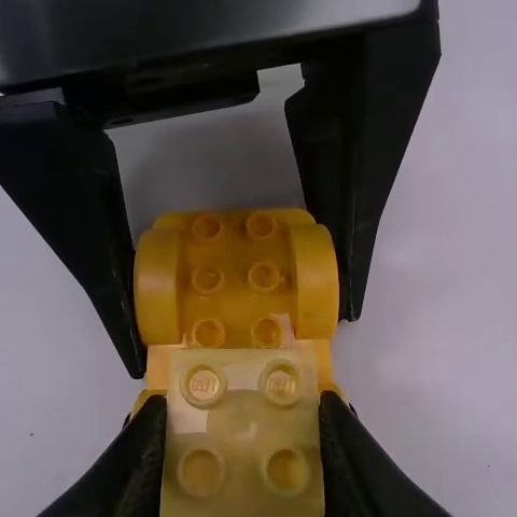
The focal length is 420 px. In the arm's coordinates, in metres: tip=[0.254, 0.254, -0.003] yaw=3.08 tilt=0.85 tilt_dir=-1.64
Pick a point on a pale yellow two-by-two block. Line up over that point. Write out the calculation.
Pale yellow two-by-two block: pixel (241, 437)
Where the gripper would land: (245, 418)
Offset right in the image ≈ -0.001 m
Offset up in the image ≈ -0.004 m
Image right, in the arm's axes = (cos(yaw), sin(yaw)) = (cos(3.08), sin(3.08)) = (-0.998, 0.062)
Image up, in the arm's axes = (-sin(yaw), cos(yaw)) = (-0.062, -0.998)
Move = offset right × image right + offset up × image up = -0.001 × (-0.998, 0.062) + (-0.004) × (-0.062, -0.998) = (0.001, 0.004) m
Target = tip + move = (0.254, 0.254) + (0.001, 0.004) = (0.255, 0.258) m
Distance to move = √(0.001² + 0.004²) = 0.004 m
Lined up before moving (within 0.02 m)? 0.004 < 0.02, so yes
